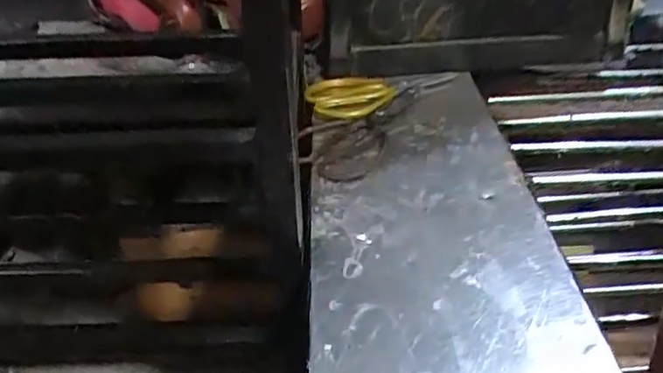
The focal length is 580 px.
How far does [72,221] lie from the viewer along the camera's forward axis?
24.24 inches

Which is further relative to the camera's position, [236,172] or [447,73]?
[447,73]

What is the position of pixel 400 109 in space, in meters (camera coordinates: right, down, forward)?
(0.081, -0.090, 0.686)

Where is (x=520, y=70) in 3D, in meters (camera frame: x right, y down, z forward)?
(0.263, -0.161, 0.811)

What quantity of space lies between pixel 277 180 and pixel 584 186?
14.31 inches

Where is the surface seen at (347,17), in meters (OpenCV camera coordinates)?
(0.020, -0.206, 0.716)

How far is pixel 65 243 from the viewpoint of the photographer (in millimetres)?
639

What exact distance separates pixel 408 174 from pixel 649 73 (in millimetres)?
440

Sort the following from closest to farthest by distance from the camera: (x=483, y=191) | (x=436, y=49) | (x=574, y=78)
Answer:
(x=483, y=191), (x=436, y=49), (x=574, y=78)

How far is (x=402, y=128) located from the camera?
25.96 inches

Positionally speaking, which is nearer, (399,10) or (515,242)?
(515,242)

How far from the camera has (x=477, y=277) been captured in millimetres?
470

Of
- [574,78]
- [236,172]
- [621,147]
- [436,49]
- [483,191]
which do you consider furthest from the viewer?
[574,78]

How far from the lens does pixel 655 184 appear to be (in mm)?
632

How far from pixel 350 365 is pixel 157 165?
0.251m

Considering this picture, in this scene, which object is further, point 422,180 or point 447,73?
point 447,73

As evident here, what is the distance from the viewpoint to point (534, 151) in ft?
2.183

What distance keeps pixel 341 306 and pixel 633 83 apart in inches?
22.69

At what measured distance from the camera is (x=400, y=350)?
1.371 feet

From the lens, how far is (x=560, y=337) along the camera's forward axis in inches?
16.58

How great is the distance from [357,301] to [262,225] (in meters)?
0.113

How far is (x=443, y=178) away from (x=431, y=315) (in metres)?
0.184

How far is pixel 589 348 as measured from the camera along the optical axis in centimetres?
41.0
